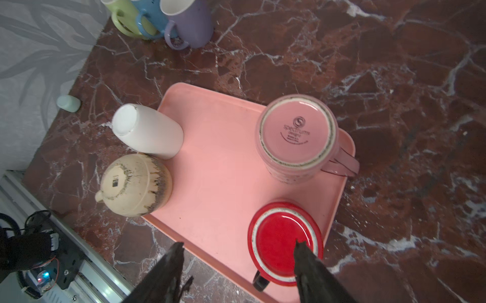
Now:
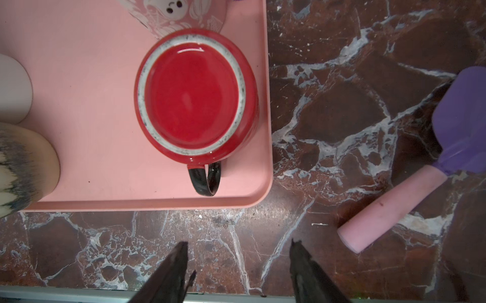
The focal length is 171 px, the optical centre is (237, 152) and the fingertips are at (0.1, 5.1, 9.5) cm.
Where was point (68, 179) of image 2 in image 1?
[169, 208]
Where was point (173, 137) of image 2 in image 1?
[262, 257]
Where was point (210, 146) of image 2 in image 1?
[283, 277]
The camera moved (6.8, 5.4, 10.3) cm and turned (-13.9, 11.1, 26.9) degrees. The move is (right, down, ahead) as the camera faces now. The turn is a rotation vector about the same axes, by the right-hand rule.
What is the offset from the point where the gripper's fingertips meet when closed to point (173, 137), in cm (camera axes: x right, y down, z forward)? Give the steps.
Same point in image 1: (262, 257)
Lens distortion: small
With the camera's turn undone = (262, 257) rotated by (13.9, -11.1, -26.9) degrees = (259, 193)
Parallax in x = 259 - 173 = 86 px
Pixels from centre = 259 - 237 = 22 px
Depth = (focal length * move right - pixels from centre * move ahead) / parallax = (171 * 6.8 - 22 * 10.3) / 86 = (1162.8 - 226.6) / 86 = 936.2 / 86 = 10.9 cm
Right of the camera = (x - centre x) * depth / focal length = (173 - 237) * 10.9 / 171 = -4.1 cm
Down from the camera = (y - centre y) * depth / focal length = (137 - 152) * 10.9 / 171 = -1.0 cm
From the fingertips = (right, down, depth) - fingertips = (-4.1, -1.0, 10.9) - (0.1, 5.1, 9.5) = (-4.2, -6.1, 1.4) cm
Between the fingers? no
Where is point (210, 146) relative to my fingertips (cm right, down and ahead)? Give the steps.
Same point in image 1: (283, 277)
Lens distortion: small
With the camera's turn undone = (283, 277) rotated by (13.9, -11.1, -26.9) degrees = (281, 198)
Parallax in x = 281 - 210 = 71 px
Pixels from centre = 281 - 237 = 44 px
Depth = (focal length * move right - pixels from centre * move ahead) / parallax = (171 * 6.8 - 44 * 10.3) / 71 = (1162.8 - 453.2) / 71 = 709.6 / 71 = 10.0 cm
Right of the camera = (x - centre x) * depth / focal length = (210 - 237) * 10.0 / 171 = -1.6 cm
Down from the camera = (y - centre y) * depth / focal length = (146 - 152) * 10.0 / 171 = -0.4 cm
From the fingertips = (right, down, depth) - fingertips = (-1.6, -0.4, 10.0) - (0.1, 5.1, 9.5) = (-1.7, -5.5, 0.5) cm
Between the fingers? no
